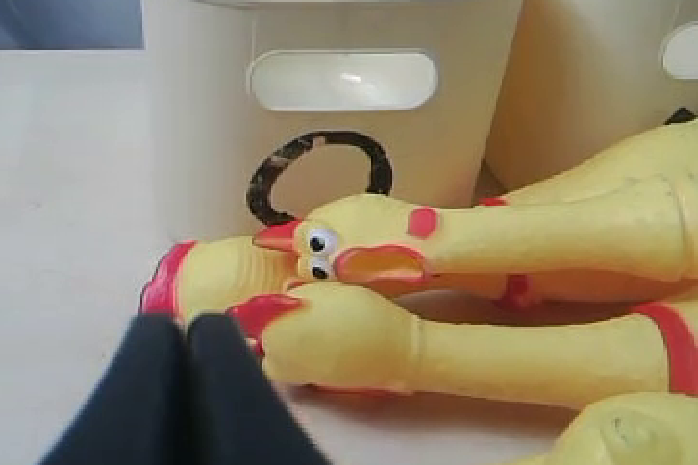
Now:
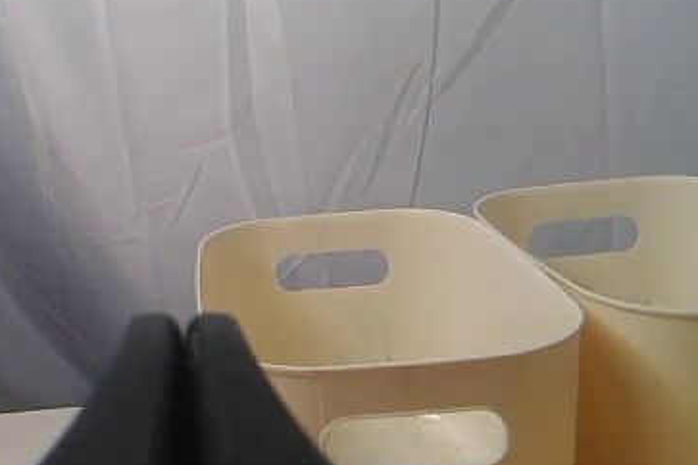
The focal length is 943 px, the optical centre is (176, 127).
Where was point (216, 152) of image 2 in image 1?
out of view
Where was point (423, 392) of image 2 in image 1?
[360, 30]
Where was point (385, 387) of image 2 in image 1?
[321, 22]
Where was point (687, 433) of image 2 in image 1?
[609, 92]
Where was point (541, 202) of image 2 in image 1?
out of view
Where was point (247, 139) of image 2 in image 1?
out of view
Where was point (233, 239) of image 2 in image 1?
out of view
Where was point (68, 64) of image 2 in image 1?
out of view
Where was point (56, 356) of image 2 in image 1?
out of view
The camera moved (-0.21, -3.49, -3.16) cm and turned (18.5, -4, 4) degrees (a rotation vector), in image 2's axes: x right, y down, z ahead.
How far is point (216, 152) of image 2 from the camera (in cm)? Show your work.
In image 1: out of view, so can't triangulate
Estimated depth ≈ 84.3 cm
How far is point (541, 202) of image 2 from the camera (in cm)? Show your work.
In image 1: out of view, so can't triangulate
Estimated depth ≈ 68.2 cm
